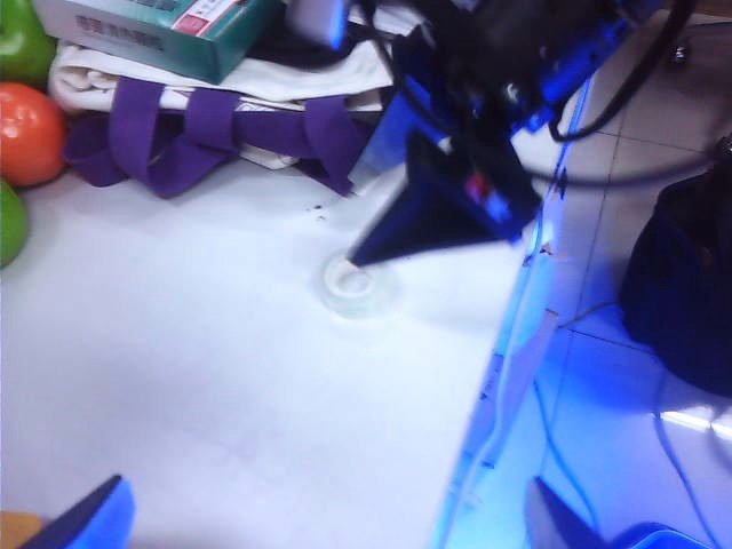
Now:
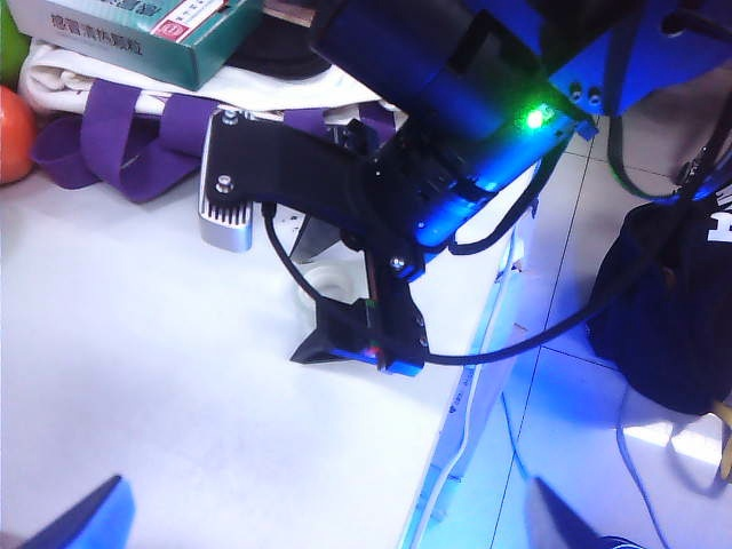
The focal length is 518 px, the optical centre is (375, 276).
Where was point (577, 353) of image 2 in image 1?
[611, 338]
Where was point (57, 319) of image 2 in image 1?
[93, 314]
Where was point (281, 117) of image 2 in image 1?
[302, 106]
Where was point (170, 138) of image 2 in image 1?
[195, 132]
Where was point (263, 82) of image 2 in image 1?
[284, 73]
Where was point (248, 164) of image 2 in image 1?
moved
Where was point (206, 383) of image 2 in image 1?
[237, 373]
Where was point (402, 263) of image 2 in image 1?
moved
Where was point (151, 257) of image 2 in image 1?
[180, 251]
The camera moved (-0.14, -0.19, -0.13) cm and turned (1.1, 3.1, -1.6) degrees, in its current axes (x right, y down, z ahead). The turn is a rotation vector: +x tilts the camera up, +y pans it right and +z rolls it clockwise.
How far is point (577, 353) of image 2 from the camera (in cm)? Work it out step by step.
Same point in image 1: (611, 338)
Lens distortion: small
Corrected for the turn = (611, 338) rotated by (-1.1, -3.1, 1.6) degrees = (577, 353)
Shift in x = 577 − 577 = 0 px, too small to triangulate
Depth by eye ≈ 115.8 cm
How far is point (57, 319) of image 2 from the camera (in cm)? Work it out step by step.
Same point in image 1: (93, 314)
Lens distortion: small
Corrected for the turn = (93, 314) rotated by (-1.1, -3.1, 1.6) degrees = (54, 317)
Shift in x = 54 − 57 = -3 px, too small to triangulate
Depth by eye ≈ 34.9 cm
